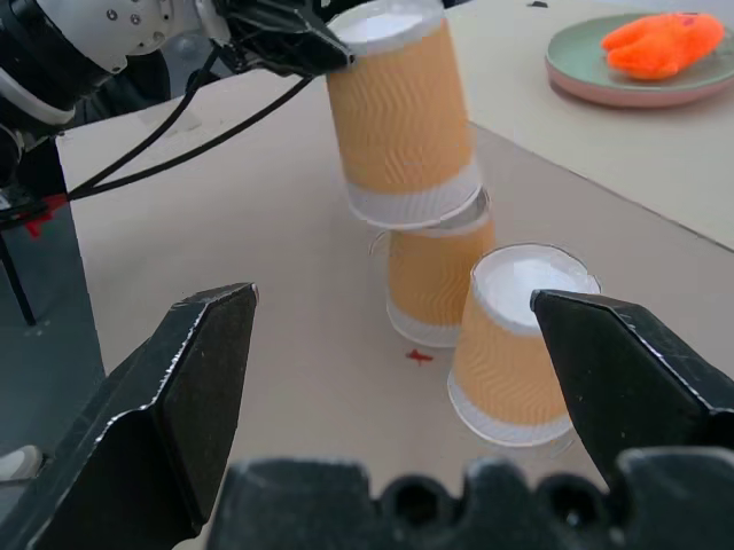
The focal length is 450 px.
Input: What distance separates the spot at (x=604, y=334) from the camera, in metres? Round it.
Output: About 0.08 m from the camera.
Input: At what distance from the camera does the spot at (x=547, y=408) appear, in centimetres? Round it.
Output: The spot at (x=547, y=408) sits about 21 cm away.
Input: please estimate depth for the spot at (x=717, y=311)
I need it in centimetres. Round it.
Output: 27 cm or so.
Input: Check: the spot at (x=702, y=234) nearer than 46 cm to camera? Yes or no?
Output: yes
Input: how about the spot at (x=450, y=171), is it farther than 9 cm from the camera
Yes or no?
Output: yes
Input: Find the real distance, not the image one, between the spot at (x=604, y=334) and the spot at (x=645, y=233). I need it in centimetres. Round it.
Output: Roughly 31 cm.
